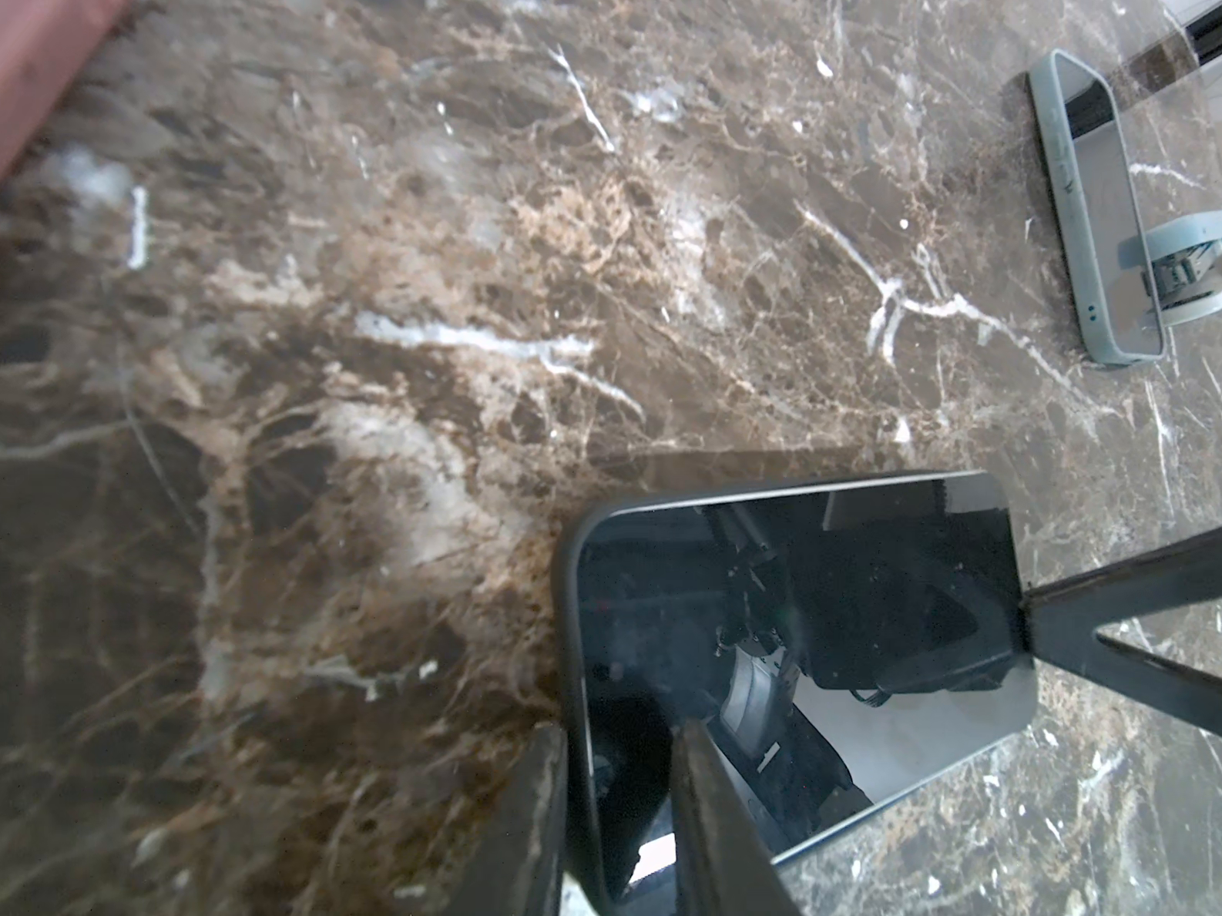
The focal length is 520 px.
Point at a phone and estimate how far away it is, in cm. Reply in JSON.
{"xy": [1103, 238], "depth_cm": 25.3}
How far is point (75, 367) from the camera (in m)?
0.074
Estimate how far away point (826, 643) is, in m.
0.123
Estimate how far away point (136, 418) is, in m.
0.077
